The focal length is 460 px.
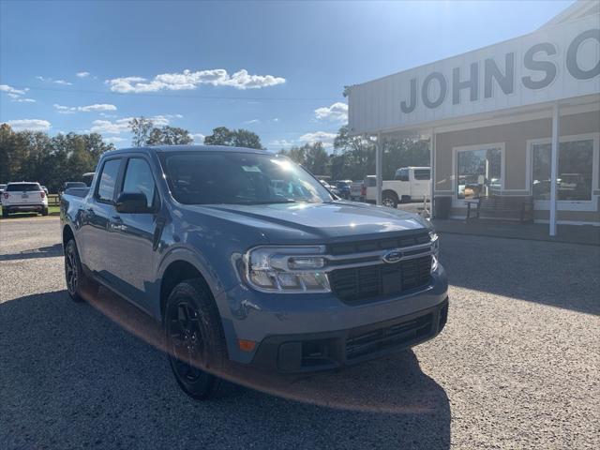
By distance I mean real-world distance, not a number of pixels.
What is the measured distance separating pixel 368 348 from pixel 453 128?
14.5 metres

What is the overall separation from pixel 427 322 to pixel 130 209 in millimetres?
2377

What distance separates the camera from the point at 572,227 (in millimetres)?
12445

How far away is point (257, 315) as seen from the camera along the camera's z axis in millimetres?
2594

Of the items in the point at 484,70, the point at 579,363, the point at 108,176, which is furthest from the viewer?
the point at 484,70

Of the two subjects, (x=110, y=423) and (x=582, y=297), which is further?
(x=582, y=297)

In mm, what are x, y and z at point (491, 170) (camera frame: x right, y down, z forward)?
(6322, -1809, 15031)

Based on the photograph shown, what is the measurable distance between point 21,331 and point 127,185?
1939 millimetres

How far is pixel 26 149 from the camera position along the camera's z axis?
6175 centimetres

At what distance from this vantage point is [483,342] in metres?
4.16

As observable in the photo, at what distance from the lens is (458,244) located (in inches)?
397

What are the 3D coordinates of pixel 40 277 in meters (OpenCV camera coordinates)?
(-4.18, 0.84, 7.34)

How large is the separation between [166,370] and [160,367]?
3.2 inches

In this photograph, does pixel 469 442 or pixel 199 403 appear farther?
pixel 199 403

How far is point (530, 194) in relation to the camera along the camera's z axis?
14.0m

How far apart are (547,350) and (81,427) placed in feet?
12.1

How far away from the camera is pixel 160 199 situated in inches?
141

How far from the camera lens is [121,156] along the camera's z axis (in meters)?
4.67

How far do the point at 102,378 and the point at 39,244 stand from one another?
9278 mm

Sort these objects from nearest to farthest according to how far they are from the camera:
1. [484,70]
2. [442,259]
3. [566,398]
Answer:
[566,398], [442,259], [484,70]

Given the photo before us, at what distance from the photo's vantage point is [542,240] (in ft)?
33.0

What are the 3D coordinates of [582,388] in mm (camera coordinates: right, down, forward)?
(2013, 1165, 3246)
